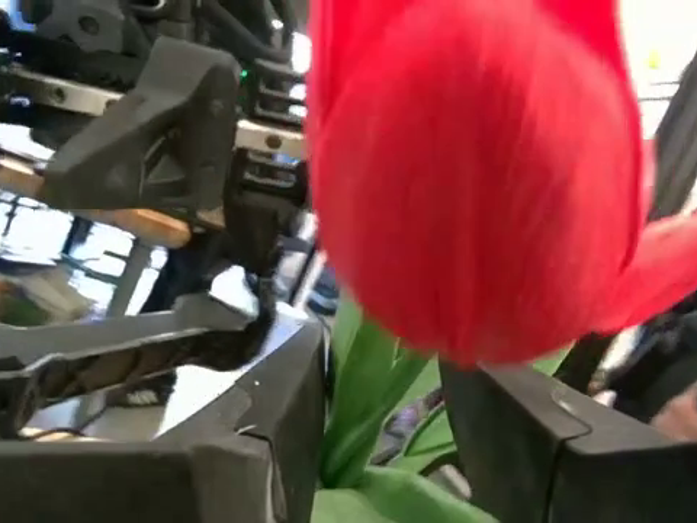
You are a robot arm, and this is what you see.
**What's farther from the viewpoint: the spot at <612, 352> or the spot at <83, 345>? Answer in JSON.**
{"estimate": "spot at <612, 352>"}

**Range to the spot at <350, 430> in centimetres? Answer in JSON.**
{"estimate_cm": 10}

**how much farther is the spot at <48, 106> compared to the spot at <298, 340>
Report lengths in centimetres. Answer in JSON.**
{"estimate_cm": 8}

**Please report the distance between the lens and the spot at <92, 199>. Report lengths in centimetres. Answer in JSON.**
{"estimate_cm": 13}

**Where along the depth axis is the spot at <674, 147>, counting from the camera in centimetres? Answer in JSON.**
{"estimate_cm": 31}

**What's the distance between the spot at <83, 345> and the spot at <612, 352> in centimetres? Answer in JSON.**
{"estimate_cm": 36}

